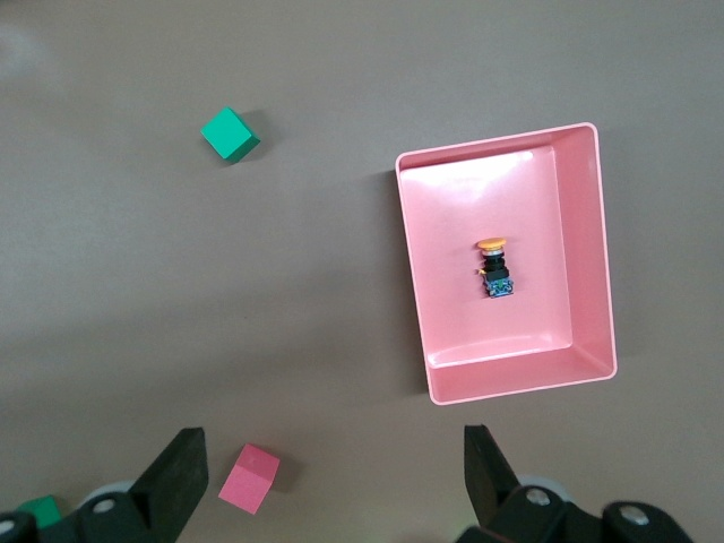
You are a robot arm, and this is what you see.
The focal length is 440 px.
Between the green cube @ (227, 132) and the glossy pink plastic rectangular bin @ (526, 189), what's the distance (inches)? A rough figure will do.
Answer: About 16 in
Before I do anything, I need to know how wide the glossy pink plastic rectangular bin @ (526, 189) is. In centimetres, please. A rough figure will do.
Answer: About 25 cm
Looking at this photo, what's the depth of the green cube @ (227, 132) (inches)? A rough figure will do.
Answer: About 22 in
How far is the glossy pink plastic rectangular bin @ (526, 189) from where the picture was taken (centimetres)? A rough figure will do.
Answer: About 61 cm
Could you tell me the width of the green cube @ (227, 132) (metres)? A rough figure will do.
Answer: About 0.06 m
